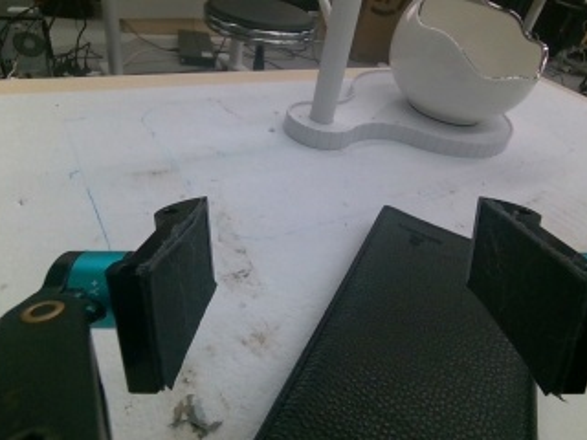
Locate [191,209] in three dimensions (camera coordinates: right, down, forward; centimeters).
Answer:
(-2.5, -0.2, 9.7)

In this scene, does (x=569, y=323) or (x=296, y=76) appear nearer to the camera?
(x=569, y=323)

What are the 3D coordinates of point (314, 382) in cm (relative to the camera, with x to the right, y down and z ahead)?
(0.8, 6.1, 15.0)

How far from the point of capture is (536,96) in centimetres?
54.2

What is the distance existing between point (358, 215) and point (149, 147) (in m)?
0.15

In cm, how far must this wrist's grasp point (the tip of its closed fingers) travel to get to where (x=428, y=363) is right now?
8.4

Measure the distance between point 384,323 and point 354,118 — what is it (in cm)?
21.9

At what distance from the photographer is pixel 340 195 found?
27.5 centimetres

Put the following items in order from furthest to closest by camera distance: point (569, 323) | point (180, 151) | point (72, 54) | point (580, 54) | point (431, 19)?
point (580, 54)
point (72, 54)
point (431, 19)
point (180, 151)
point (569, 323)

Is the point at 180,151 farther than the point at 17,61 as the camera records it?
No

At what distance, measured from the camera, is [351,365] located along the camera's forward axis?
15.8 cm

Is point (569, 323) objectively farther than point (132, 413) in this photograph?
No

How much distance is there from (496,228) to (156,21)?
2586 mm

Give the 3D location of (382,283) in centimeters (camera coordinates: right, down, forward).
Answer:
(4.4, 3.1, 19.5)

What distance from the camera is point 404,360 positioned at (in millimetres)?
163

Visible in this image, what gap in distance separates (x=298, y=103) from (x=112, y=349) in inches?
9.95

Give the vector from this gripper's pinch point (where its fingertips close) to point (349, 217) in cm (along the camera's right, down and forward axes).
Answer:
(2.3, -0.9, 14.6)

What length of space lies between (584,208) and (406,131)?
160 millimetres

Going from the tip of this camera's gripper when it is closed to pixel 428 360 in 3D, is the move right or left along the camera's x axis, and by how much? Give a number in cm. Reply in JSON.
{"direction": "right", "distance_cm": 4.3}

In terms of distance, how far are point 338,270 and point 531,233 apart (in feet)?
0.46

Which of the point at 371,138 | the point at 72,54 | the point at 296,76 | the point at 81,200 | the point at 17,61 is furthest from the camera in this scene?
the point at 72,54

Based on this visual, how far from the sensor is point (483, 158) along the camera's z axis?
0.36 m

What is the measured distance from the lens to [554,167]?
370mm

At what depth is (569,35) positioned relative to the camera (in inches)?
121.56

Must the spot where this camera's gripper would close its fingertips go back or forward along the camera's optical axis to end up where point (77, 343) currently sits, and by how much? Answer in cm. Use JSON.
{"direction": "back", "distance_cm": 5.4}

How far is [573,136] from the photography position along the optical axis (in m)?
0.45

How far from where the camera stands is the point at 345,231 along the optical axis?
0.25m
